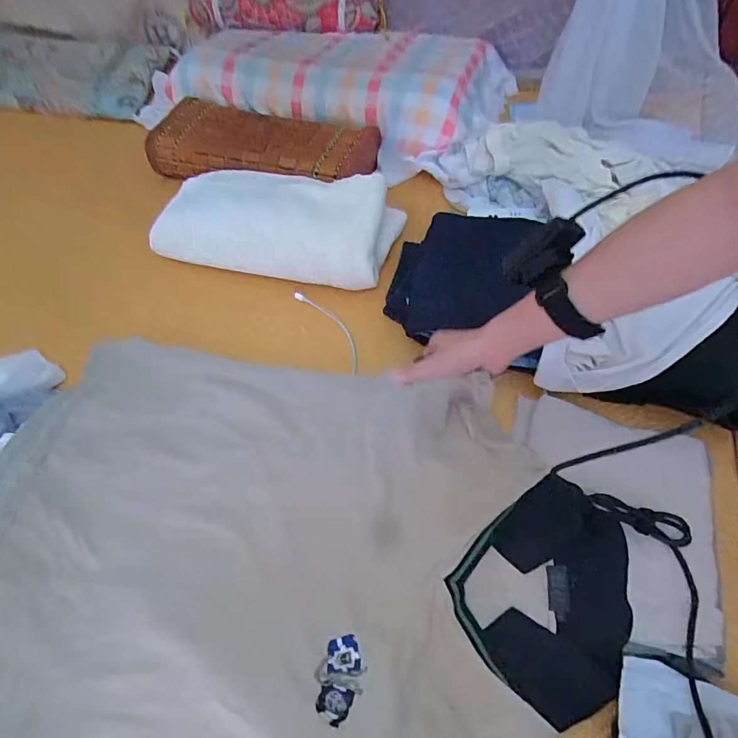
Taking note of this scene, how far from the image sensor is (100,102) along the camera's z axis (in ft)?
2.888

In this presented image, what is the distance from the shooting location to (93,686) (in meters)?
0.421

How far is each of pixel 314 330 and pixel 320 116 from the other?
47.1 cm

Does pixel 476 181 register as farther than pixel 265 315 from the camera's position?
Yes

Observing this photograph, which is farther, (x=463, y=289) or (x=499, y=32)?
(x=499, y=32)

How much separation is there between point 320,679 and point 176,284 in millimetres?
525

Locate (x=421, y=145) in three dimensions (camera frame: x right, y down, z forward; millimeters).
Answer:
(91, -388, 783)

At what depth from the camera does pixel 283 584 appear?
0.459 m

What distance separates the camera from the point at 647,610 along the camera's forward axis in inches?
16.41

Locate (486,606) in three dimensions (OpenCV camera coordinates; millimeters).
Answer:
(113, 230, 435)

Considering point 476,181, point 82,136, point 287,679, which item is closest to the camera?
point 287,679

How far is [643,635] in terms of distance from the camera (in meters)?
0.414

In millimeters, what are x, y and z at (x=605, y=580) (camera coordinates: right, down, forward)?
(217, 194, 412)

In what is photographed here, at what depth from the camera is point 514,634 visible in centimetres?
42.2

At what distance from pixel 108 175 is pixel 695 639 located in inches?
39.96

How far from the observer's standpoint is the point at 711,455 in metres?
0.493

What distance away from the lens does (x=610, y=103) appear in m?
0.777

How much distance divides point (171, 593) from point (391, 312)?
424mm

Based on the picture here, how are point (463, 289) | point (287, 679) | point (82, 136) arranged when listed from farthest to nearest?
point (82, 136)
point (463, 289)
point (287, 679)

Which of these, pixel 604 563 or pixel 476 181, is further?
pixel 476 181

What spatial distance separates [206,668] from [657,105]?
1081 millimetres

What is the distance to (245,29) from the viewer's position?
886 millimetres

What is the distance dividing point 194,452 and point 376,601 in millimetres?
275
